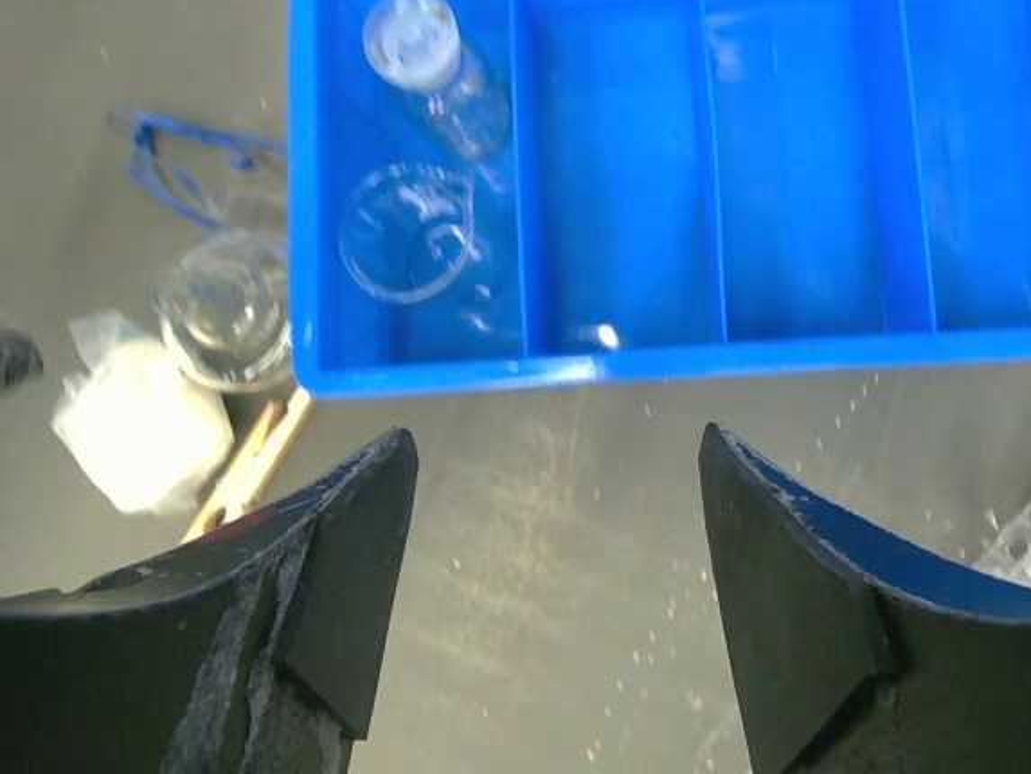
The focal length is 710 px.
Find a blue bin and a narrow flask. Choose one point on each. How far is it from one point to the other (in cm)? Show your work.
Blue bin: pixel (810, 344), depth ≈ 25.9 cm
Narrow flask: pixel (434, 62), depth ≈ 28.0 cm
Gap in the image plane ≈ 18.2 cm
Depth gap = 28.0 - 25.9 = 2.1 cm
Distance = sqrt(gap in the image plane^2 + depth gap^2) = sqrt(18.2^2 + 2.1^2) = 18.3 cm
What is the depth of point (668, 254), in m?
0.352
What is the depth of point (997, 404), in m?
0.331
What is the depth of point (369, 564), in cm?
11.4
